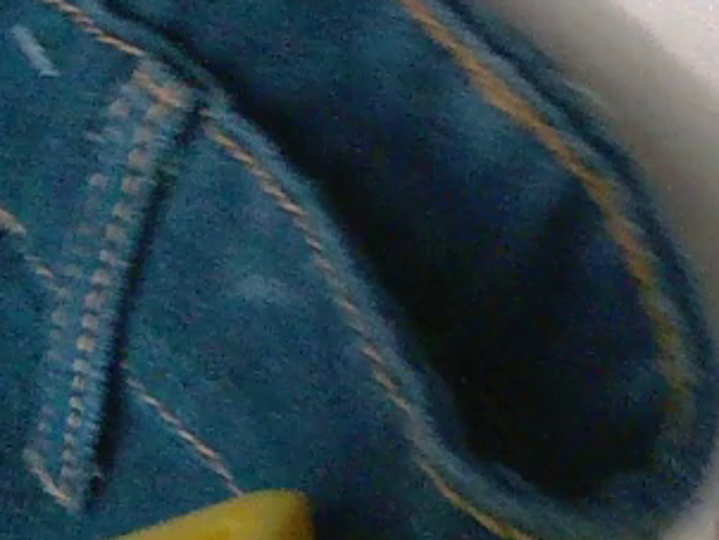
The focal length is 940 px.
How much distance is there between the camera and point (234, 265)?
10.7cm

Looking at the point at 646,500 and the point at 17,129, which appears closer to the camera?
the point at 646,500

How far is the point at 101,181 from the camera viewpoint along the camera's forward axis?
0.117m

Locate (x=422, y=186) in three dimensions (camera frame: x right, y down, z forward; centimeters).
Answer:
(0.6, -0.8, 9.3)

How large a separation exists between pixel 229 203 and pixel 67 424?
0.145ft

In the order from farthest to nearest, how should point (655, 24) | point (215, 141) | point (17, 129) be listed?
point (17, 129), point (215, 141), point (655, 24)

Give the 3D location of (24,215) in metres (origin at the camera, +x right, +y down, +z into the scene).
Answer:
(-0.043, -0.007, 0.129)

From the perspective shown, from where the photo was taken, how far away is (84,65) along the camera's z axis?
0.115 metres

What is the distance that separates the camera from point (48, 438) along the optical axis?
13.4cm

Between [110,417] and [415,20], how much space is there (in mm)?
69

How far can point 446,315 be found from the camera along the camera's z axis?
9.5cm

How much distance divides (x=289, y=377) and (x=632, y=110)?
0.153 feet

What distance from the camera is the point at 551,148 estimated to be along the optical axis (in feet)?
0.271

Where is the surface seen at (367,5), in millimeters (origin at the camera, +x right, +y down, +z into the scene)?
(1, -26, 92)

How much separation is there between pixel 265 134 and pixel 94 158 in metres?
0.027

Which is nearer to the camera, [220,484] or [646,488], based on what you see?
[646,488]

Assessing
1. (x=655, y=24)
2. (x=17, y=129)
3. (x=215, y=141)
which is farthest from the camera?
(x=17, y=129)

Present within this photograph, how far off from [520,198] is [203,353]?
46 millimetres

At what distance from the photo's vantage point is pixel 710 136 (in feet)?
0.268

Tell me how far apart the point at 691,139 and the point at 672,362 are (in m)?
0.021

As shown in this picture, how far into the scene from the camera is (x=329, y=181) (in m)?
0.099

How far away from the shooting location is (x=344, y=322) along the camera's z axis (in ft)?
0.317

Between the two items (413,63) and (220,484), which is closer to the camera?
(413,63)
